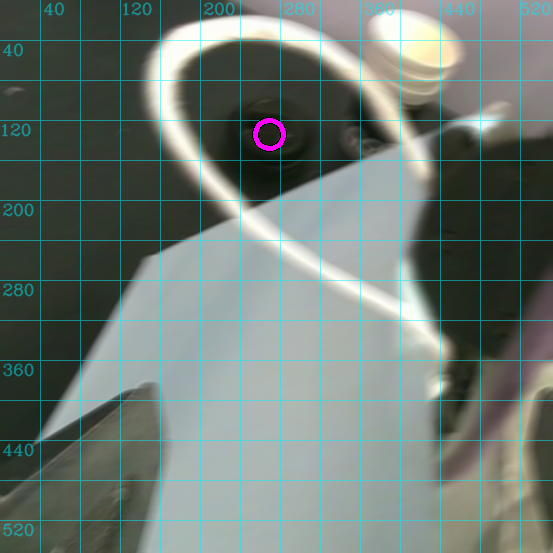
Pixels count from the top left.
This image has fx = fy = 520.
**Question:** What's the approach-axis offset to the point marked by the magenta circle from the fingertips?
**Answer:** 42.9 centimetres.

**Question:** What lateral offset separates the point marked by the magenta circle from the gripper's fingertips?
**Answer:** 8.0 centimetres to the left.

